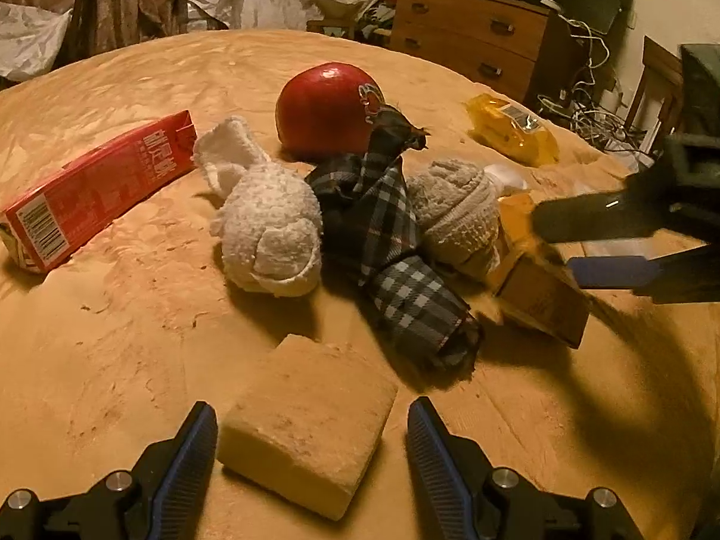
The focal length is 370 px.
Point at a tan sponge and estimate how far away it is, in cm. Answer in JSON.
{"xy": [310, 437], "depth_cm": 9.0}
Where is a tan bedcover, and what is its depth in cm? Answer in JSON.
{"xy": [11, 372], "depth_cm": 11.3}
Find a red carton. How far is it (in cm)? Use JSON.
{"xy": [95, 193], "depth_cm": 15.9}
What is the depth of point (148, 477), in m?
0.074
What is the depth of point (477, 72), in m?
1.034
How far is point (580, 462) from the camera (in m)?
0.110
